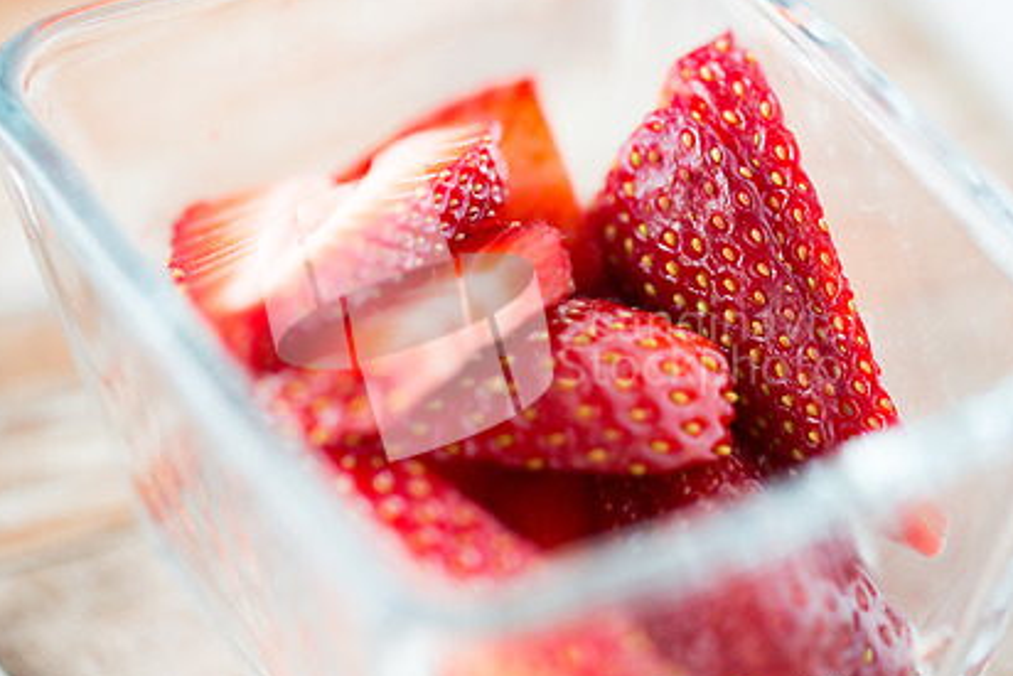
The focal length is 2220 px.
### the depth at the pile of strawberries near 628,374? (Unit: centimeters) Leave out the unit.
17.1

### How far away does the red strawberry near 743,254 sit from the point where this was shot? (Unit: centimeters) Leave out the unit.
18.0

